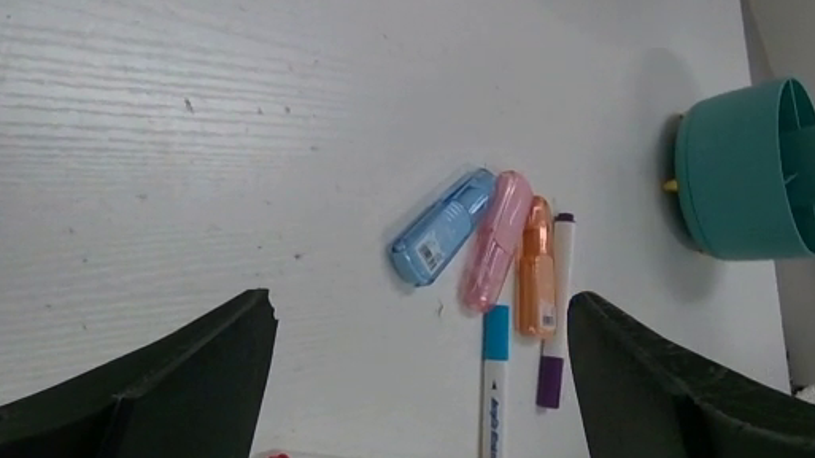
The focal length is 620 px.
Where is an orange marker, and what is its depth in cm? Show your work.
Location: (536, 274)
Edge pixels: (536, 197), (536, 336)
Size in the image = 336 - 197 = 139 px
Actual size ≈ 8.2 cm
Depth = focal length × actual size / size in the image = 620 × 8.2 / 139 = 36.6 cm
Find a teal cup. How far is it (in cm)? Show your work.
Location: (761, 170)
Edge pixels: (753, 86), (766, 259)
Size in the image = √((766 - 753)² + (259 - 86)²) = 173 px
Actual size ≈ 13.8 cm
Depth = focal length × actual size / size in the image = 620 × 13.8 / 173 = 49.5 cm
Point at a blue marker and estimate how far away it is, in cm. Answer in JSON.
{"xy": [496, 320], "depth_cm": 34.1}
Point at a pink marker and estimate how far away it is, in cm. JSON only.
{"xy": [499, 232], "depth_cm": 34.2}
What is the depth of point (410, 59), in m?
0.322
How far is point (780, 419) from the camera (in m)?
0.071
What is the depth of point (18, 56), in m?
0.196
